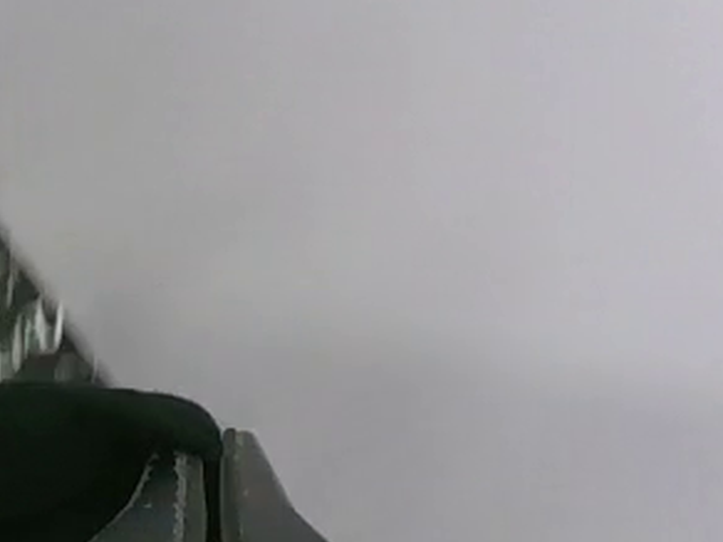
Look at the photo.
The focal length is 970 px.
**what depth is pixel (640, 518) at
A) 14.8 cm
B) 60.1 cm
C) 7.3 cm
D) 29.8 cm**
B

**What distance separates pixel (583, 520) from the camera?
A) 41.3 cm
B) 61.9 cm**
B

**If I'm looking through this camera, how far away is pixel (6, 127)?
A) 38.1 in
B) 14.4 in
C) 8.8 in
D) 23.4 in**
D

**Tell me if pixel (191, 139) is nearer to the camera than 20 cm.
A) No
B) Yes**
A

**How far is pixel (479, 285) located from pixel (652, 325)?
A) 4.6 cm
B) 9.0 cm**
B

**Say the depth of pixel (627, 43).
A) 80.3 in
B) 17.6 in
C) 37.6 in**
B

